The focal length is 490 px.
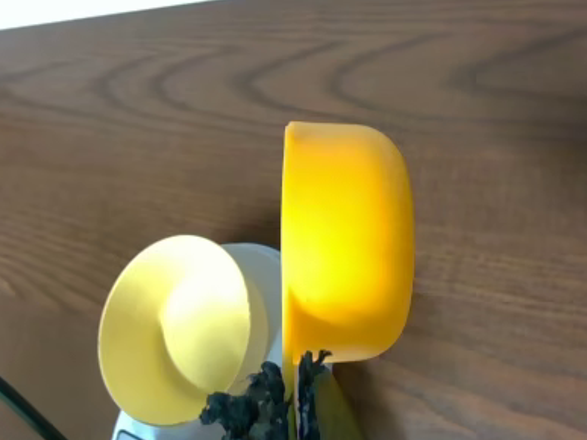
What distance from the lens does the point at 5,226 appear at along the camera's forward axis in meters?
0.542

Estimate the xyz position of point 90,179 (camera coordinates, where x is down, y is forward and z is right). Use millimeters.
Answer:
(-42, 508, -212)

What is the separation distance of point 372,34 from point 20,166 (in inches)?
16.71

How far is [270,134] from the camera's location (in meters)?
0.429

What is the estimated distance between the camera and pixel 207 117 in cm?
46.8

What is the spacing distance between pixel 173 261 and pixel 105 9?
1.339 ft

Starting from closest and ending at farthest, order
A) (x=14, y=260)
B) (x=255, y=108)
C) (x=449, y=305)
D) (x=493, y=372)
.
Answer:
(x=493, y=372) → (x=449, y=305) → (x=255, y=108) → (x=14, y=260)

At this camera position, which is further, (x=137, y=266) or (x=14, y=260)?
(x=14, y=260)

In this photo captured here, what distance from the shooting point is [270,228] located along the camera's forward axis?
1.303 ft

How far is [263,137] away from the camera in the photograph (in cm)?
43.2

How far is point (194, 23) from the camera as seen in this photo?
0.522 meters

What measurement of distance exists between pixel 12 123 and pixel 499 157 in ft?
1.852

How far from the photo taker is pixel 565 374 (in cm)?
28.4

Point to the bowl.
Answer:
(178, 326)

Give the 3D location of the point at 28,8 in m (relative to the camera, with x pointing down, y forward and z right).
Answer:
(-0.276, 0.633, -0.346)

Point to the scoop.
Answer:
(346,243)

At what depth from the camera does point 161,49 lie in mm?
531

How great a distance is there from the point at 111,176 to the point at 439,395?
368mm
